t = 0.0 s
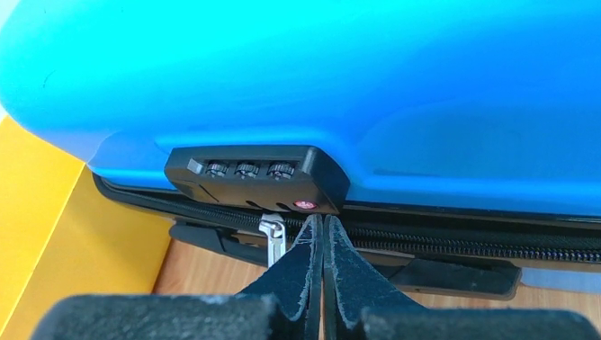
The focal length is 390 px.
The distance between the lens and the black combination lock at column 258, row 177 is 0.15 m.
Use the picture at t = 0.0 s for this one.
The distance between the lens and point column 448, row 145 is 0.12 m.
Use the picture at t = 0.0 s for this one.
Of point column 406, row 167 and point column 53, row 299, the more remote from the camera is point column 53, row 299.
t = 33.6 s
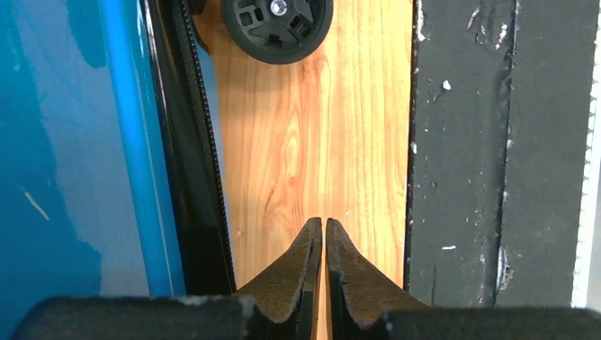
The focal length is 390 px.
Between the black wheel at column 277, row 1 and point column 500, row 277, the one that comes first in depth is the black wheel at column 277, row 1.
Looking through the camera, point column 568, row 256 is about 0.25 m away.
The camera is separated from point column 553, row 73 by 0.24 m.
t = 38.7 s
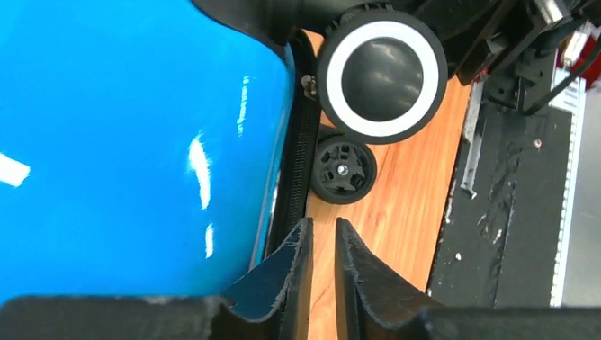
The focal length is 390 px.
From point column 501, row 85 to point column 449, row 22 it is 0.26 m.
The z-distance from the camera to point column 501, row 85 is 0.39 m.
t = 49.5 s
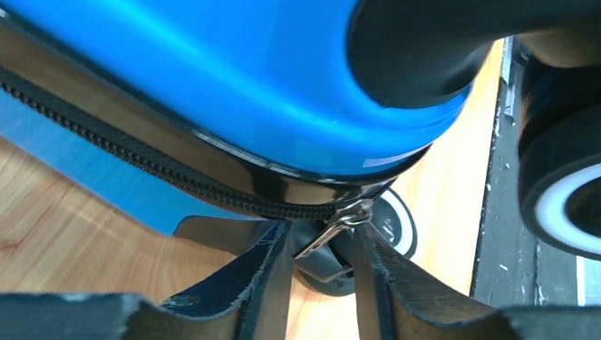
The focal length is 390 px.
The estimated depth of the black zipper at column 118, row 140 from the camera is 0.09 m.
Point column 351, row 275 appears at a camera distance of 0.22 m.
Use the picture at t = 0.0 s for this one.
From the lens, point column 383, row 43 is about 0.10 m away.
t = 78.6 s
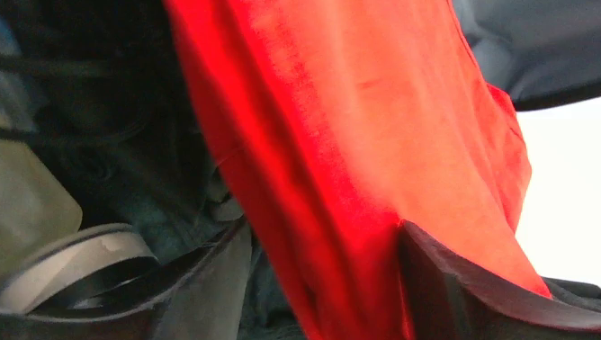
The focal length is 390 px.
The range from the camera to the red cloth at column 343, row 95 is 0.12 m.
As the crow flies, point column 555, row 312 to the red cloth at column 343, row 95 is 0.08 m.
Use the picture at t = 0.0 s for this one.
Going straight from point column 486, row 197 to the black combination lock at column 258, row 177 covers 0.08 m.
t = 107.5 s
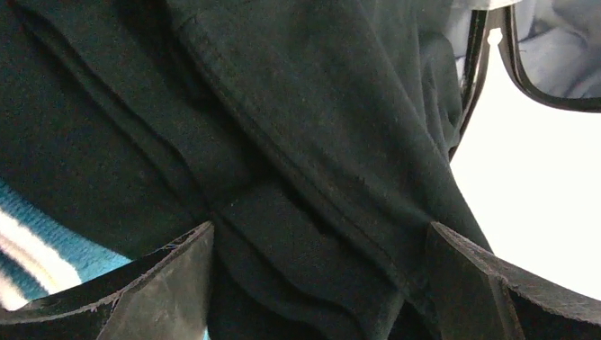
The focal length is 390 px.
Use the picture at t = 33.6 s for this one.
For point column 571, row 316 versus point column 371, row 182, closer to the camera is point column 571, row 316.
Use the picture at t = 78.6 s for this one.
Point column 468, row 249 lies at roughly 0.16 m from the camera.
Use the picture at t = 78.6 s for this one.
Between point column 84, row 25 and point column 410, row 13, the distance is 0.14 m.
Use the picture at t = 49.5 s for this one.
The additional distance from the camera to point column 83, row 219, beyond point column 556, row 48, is 0.12 m.
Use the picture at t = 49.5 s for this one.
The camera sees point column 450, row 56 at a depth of 0.07 m.
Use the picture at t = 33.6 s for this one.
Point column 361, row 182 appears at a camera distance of 0.25 m.
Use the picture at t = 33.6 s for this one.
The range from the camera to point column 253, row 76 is 0.24 m.
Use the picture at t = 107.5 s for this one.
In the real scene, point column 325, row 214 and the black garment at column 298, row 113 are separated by 0.04 m, point to point.
